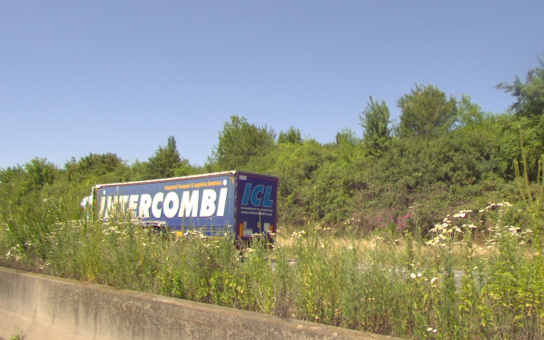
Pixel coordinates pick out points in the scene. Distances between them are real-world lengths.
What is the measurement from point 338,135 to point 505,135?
20.8 meters

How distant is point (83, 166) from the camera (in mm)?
66891

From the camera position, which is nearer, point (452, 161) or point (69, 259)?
point (69, 259)

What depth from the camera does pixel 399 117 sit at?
34921 millimetres

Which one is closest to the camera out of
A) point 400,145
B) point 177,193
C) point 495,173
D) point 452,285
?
point 452,285

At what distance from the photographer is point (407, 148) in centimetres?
3175

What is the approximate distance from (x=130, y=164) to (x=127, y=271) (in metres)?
58.1

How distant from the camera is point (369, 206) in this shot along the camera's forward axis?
1187 inches

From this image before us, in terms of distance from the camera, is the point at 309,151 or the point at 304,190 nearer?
the point at 304,190

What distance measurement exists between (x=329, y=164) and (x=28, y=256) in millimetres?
28099

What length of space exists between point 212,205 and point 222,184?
1107 millimetres

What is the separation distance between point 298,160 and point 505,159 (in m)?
16.6

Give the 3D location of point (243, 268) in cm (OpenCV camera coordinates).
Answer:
(-30, 102, 521)

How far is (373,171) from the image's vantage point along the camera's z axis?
32444mm

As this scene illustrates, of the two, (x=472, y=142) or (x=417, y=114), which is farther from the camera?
(x=417, y=114)

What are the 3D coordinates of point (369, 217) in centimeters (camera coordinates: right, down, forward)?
(600, 280, 2933)

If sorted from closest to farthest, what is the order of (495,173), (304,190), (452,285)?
(452,285)
(304,190)
(495,173)

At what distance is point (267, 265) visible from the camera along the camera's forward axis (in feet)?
15.5

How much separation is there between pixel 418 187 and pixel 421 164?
4.87 feet

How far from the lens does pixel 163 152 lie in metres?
53.9

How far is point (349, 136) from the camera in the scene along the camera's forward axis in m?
41.7

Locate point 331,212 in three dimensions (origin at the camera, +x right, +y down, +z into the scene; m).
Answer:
(3.82, 2.68, 31.04)

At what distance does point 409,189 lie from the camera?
2884 centimetres
